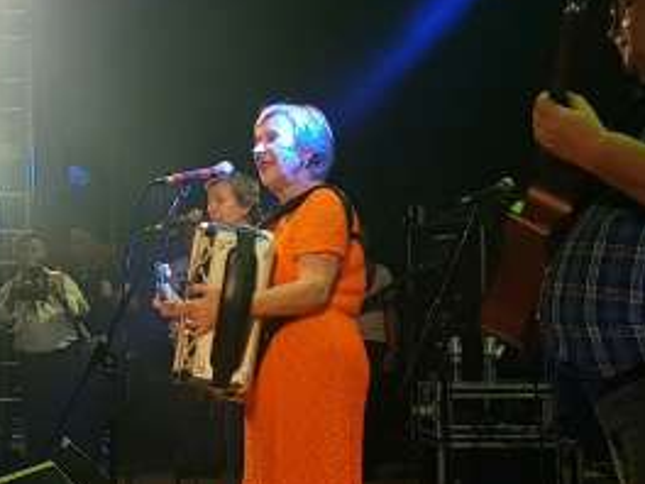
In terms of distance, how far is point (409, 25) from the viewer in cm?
920

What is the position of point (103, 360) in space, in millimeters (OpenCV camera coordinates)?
(-826, 447, 3508)

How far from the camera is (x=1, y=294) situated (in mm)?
6581

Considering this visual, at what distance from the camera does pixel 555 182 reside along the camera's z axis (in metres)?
2.04

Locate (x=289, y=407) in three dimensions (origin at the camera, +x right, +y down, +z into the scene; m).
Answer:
(-0.10, 0.48, 2.73)

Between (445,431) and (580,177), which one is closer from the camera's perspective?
(580,177)

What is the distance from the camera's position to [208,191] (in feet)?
14.2

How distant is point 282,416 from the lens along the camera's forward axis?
2728 millimetres

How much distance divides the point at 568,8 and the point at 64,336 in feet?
16.5

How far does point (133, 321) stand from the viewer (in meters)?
7.56

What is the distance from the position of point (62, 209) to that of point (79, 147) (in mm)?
817

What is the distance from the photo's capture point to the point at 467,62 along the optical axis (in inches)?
384

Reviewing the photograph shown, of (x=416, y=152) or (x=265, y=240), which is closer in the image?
(x=265, y=240)

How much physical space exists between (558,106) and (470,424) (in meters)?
4.75

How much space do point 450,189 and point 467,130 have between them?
70 centimetres

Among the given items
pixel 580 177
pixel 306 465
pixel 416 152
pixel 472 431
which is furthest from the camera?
pixel 416 152

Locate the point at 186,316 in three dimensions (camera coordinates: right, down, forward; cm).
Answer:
(-41, 23, 285)

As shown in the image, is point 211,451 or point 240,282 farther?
point 211,451

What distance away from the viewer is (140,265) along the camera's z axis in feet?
11.4

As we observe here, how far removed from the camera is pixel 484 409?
21.2 feet

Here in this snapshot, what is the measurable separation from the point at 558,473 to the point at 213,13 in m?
5.50

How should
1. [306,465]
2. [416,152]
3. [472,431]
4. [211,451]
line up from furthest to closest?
1. [416,152]
2. [211,451]
3. [472,431]
4. [306,465]

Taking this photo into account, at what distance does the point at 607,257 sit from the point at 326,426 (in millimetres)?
1117
